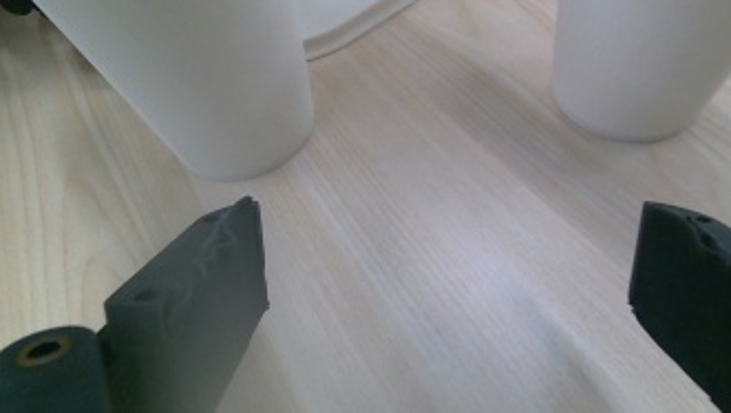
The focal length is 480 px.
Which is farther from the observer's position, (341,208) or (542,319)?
(341,208)

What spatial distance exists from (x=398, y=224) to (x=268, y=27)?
0.230 ft

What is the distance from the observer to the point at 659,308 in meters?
0.084

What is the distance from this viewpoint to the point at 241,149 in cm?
16.2

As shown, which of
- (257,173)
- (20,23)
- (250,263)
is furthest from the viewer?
(20,23)

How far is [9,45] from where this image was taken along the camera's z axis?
241 millimetres

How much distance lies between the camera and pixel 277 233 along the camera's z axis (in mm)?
160

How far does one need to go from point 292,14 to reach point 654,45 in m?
0.106

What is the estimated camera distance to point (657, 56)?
0.133 meters

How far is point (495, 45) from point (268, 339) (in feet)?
0.479

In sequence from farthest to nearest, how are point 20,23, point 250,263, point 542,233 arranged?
1. point 20,23
2. point 542,233
3. point 250,263

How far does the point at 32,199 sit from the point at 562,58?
0.196 metres

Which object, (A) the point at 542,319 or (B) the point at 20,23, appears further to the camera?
(B) the point at 20,23

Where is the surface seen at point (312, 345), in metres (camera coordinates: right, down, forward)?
(-0.015, 0.039, 0.137)

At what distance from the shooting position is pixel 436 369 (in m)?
0.128

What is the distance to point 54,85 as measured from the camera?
0.720ft

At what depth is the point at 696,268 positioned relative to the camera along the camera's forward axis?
0.244 feet

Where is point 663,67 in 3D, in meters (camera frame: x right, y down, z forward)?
(0.089, -0.041, 0.135)

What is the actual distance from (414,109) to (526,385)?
0.348 feet

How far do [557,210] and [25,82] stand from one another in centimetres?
23.1

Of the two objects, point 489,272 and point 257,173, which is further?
point 257,173

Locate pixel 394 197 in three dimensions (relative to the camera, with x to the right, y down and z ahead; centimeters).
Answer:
(1.0, -0.3, 16.2)

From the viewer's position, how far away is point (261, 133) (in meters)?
0.160
